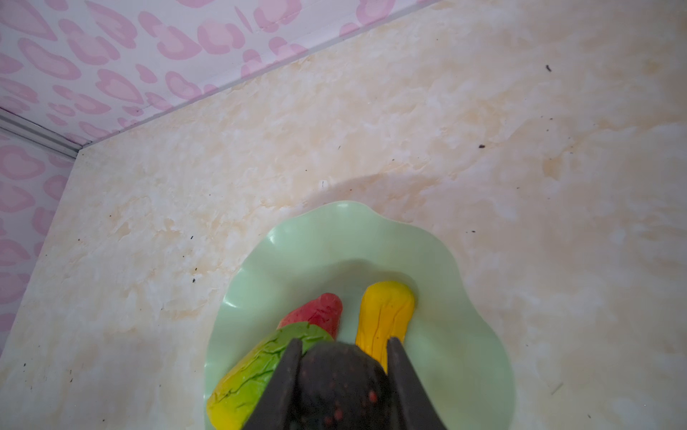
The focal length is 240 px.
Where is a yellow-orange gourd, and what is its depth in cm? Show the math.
Location: (387, 305)
Opposite edges: (359, 315), (405, 331)
Size in pixels = √((405 − 359)² + (331 − 315)²) = 49 px
Physical size ≈ 3.8 cm
Depth = focal length × physical size ÷ size in pixels = 240 × 3.8 ÷ 49 = 18.6 cm
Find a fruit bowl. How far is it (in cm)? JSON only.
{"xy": [335, 249], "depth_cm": 22.0}
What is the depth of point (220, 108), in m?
0.416
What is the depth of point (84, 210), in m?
0.481
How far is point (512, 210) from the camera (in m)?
0.211
